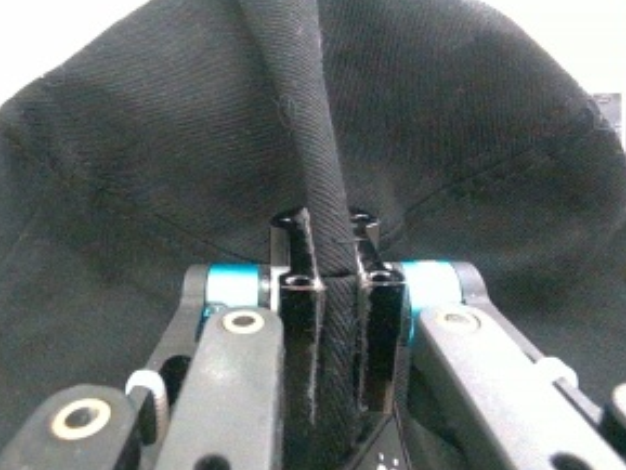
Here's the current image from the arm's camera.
Between pixel (219,384) and pixel (295,302), the greater distance from the camera belongs to pixel (295,302).
Measured point to point, pixel (9,72) and pixel (269,369) are 3074 mm apart.
Pixel (183,334) and pixel (219,384) sit about 19 mm from each other.
